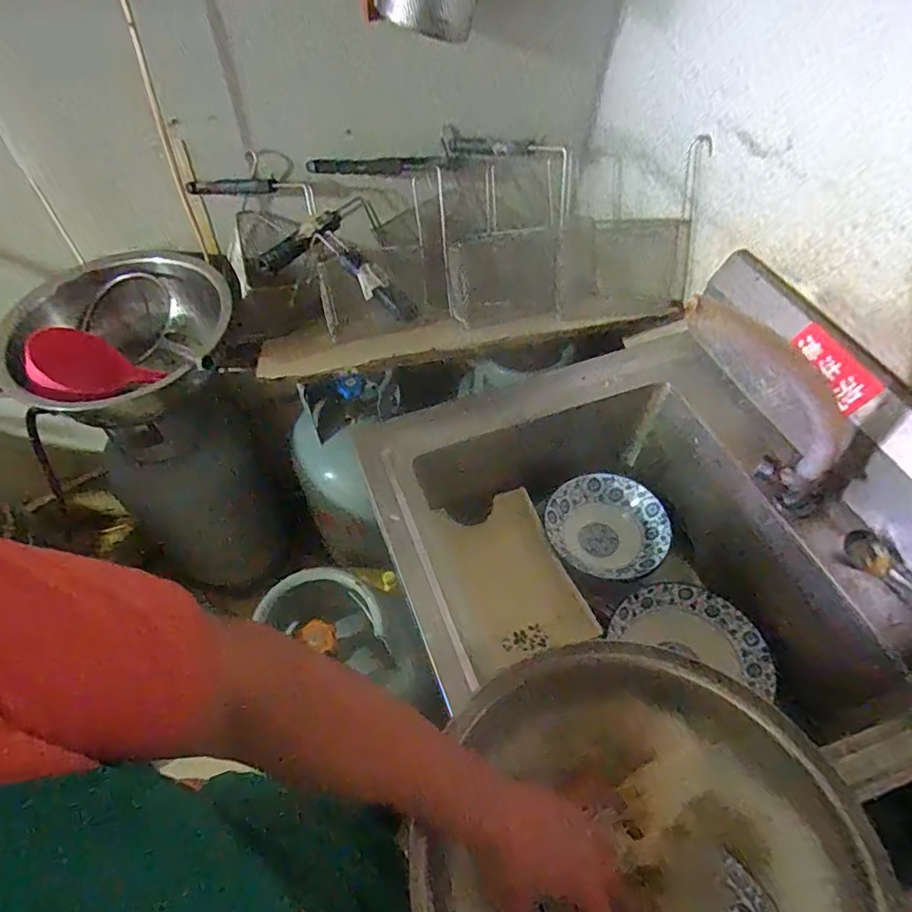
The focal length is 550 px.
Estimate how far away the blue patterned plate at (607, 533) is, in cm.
90.7
